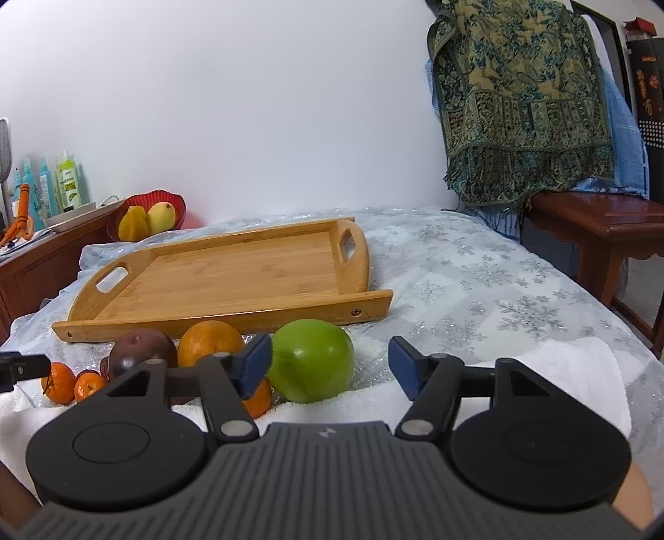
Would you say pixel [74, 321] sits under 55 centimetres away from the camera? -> yes
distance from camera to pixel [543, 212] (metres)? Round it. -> 0.56 metres
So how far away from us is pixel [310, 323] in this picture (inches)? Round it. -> 8 inches
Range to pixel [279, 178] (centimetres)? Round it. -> 80 centimetres
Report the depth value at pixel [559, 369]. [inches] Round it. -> 5 inches
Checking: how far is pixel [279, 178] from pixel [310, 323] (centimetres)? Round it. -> 67 centimetres
